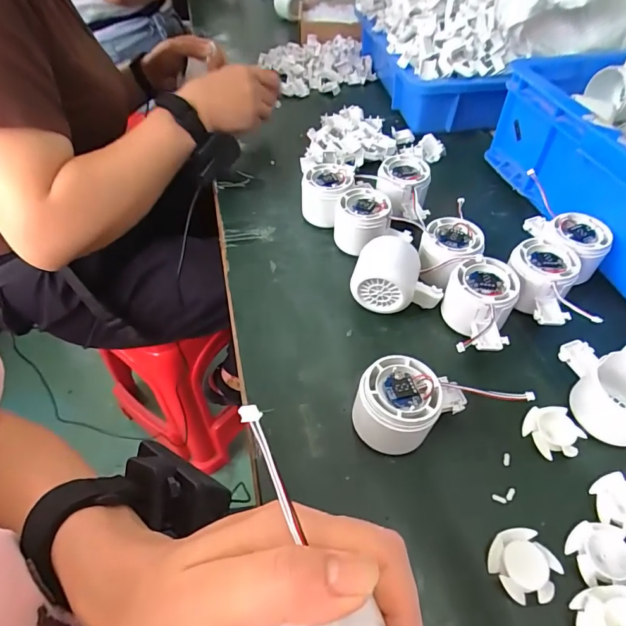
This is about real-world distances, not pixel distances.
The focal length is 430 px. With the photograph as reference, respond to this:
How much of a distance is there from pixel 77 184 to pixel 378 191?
304 mm

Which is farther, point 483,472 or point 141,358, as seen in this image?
point 141,358

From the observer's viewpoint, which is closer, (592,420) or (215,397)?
(592,420)

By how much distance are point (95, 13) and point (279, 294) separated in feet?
3.284

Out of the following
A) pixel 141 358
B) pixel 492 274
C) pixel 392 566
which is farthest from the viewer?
pixel 141 358

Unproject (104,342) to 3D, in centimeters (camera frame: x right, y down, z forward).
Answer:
(-33.3, 4.7, 68.3)

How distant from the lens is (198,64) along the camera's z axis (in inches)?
24.52

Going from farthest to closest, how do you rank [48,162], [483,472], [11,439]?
[48,162], [483,472], [11,439]

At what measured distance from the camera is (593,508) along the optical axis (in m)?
0.300

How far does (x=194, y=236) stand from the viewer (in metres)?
0.666

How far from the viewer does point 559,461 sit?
324 millimetres

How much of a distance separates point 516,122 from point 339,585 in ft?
1.774

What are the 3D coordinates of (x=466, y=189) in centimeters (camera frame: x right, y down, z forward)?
(20.1, -16.1, 55.8)

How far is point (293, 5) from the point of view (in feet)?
3.340

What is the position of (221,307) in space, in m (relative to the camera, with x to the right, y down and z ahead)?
(-0.138, -0.008, 0.648)

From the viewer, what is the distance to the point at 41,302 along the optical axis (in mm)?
615

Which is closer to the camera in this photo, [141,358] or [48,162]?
[48,162]

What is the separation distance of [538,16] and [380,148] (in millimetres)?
236

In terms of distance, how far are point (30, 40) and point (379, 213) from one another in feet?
1.233

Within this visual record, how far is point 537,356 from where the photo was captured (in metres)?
0.387

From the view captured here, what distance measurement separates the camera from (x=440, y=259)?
40.3 cm

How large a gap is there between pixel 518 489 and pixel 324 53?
2.509 ft

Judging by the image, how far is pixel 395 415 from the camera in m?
0.289
